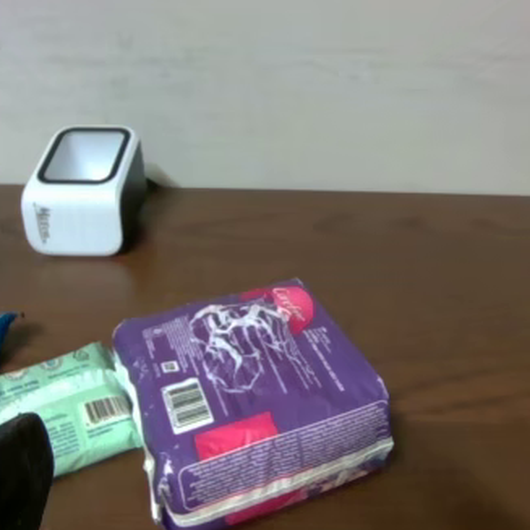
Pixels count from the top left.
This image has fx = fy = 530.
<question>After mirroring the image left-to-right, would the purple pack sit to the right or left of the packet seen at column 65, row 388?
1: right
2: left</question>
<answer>2: left</answer>
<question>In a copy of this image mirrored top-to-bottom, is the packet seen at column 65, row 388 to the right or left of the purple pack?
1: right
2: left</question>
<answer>2: left</answer>
